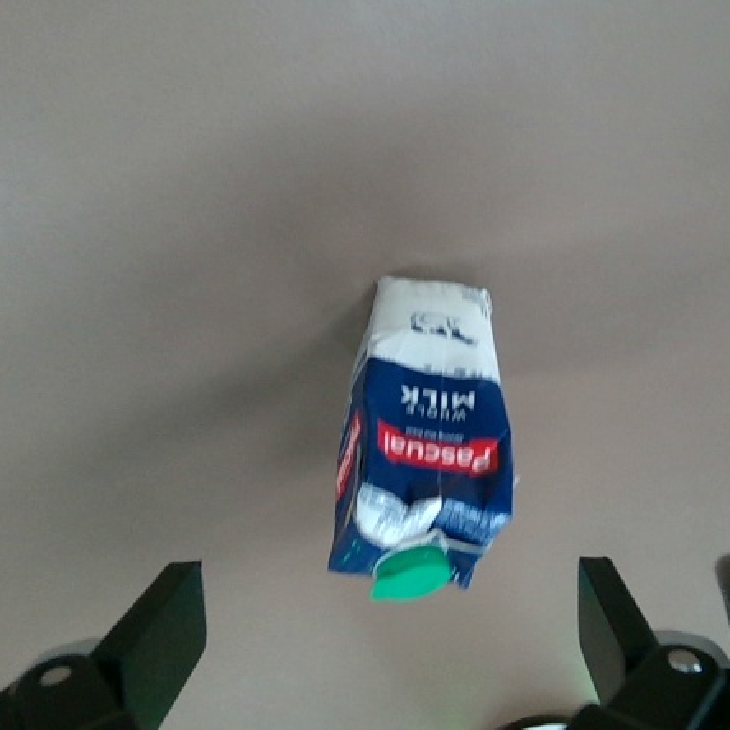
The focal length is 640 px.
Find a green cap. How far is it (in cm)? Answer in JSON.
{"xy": [416, 572], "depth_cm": 26.2}
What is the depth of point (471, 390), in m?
0.318
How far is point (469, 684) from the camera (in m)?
0.587
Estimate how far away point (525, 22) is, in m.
0.363
